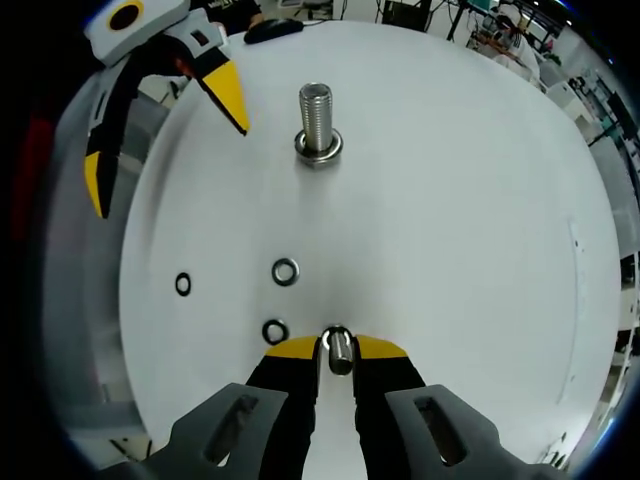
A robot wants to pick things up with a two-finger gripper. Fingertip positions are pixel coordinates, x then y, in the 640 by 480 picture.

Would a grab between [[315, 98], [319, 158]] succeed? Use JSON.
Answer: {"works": true}

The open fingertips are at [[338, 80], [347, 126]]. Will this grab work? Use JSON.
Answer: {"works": false, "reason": "slips"}

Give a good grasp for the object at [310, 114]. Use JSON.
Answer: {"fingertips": [[287, 127], [348, 125]]}

